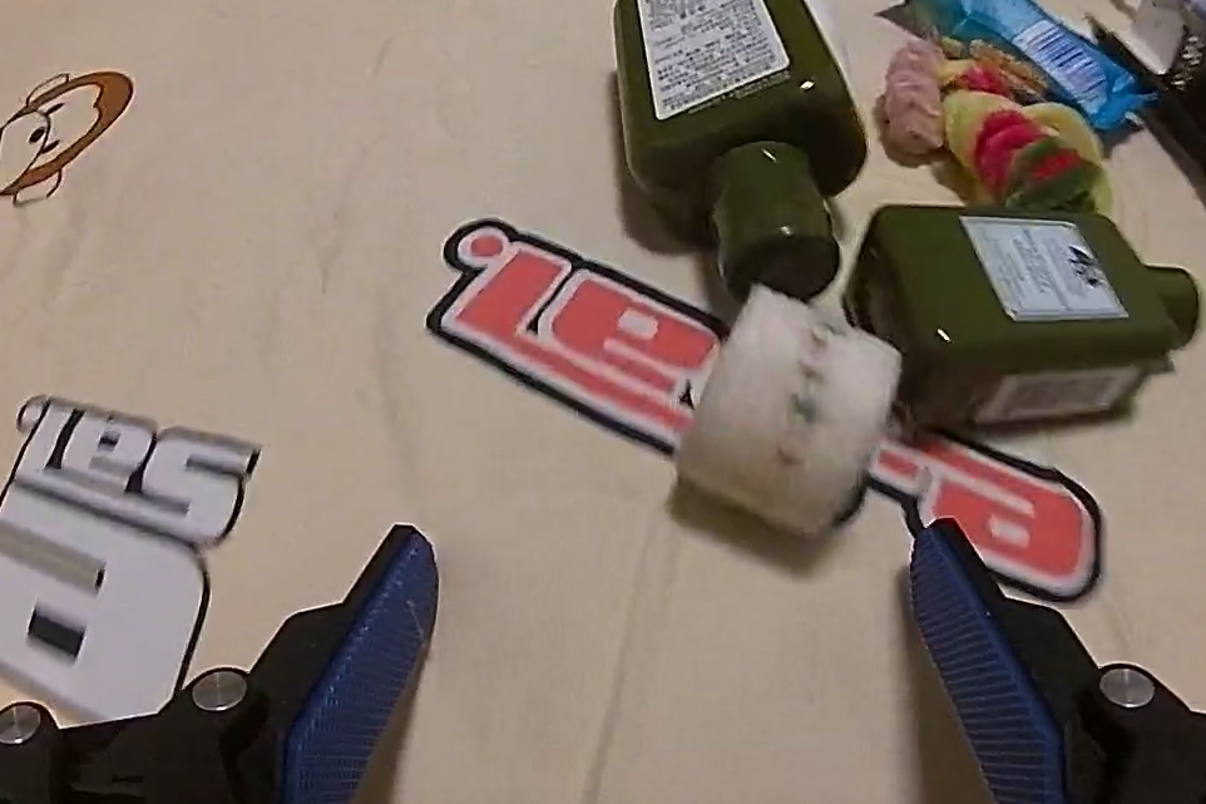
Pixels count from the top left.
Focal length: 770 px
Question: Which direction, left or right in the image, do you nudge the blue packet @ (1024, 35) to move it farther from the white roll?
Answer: right

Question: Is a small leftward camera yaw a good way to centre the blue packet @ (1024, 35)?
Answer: no

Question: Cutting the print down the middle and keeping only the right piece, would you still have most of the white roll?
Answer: yes

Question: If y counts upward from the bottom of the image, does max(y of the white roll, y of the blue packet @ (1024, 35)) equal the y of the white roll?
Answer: no

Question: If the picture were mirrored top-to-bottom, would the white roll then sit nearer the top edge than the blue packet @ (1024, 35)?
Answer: yes

